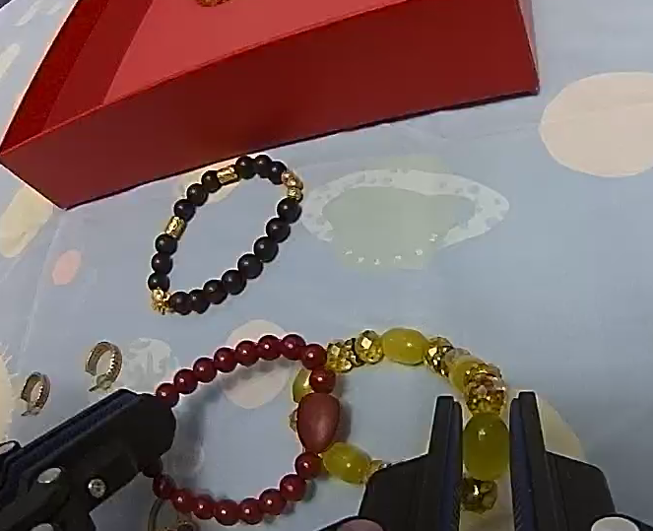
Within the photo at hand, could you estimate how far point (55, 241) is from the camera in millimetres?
292

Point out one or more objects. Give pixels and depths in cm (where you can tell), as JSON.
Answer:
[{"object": "dark red bead bracelet", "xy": [249, 492]}, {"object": "red tray", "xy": [308, 97], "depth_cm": 21.0}, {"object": "yellow bead bracelet", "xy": [385, 348]}, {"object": "black bead bracelet", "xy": [223, 235]}]

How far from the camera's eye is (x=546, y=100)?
0.630 feet

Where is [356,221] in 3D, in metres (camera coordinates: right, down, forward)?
(0.010, -0.015, 0.206)

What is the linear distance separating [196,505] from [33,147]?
0.557 ft

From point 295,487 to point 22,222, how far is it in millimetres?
242

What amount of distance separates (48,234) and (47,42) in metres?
0.233

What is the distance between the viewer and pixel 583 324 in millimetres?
153

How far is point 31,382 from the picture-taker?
0.255m

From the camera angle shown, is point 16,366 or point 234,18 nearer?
point 16,366

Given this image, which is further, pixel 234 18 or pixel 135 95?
pixel 234 18

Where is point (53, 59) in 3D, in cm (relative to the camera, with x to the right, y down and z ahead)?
(-15.4, -10.7, 29.6)

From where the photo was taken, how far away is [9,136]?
26.9cm

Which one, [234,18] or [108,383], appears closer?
[108,383]

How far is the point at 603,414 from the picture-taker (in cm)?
14.0

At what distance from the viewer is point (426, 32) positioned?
0.177 m

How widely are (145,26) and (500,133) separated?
0.857 ft

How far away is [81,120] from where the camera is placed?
0.762 ft
